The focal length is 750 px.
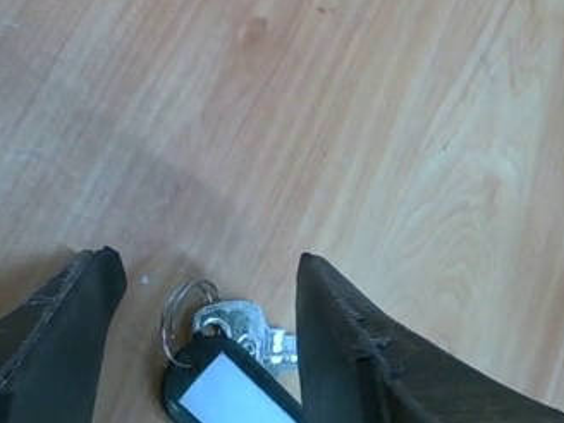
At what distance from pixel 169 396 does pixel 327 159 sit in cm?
7.0

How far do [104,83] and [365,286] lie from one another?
8.6 centimetres

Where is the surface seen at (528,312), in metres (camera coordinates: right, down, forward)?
(0.074, 0.030, 0.234)

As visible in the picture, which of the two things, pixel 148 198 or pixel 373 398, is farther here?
pixel 148 198

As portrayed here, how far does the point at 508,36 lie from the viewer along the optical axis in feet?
0.75

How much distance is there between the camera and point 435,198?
0.21 meters

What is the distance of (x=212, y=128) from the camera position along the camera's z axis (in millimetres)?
169

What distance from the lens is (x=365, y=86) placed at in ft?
0.64

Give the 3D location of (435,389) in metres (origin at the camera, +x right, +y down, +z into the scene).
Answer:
(0.017, 0.020, 0.086)

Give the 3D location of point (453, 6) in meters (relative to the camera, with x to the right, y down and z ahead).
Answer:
(0.048, -0.059, 0.216)

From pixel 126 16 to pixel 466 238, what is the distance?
116mm

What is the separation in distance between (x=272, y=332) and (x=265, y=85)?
2.31 inches

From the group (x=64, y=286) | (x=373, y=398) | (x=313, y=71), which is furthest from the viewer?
(x=313, y=71)

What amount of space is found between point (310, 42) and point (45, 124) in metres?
0.07

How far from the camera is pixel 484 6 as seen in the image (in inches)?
8.81

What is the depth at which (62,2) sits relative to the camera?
0.15 meters

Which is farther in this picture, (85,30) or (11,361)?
(85,30)

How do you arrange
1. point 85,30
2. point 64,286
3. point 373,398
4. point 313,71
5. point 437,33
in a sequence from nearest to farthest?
1. point 373,398
2. point 64,286
3. point 85,30
4. point 313,71
5. point 437,33

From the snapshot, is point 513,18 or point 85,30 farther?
point 513,18

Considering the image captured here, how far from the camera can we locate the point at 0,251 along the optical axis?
0.14m

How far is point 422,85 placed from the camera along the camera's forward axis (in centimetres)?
20.9

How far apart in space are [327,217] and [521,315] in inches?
3.15

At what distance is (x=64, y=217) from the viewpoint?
0.485ft
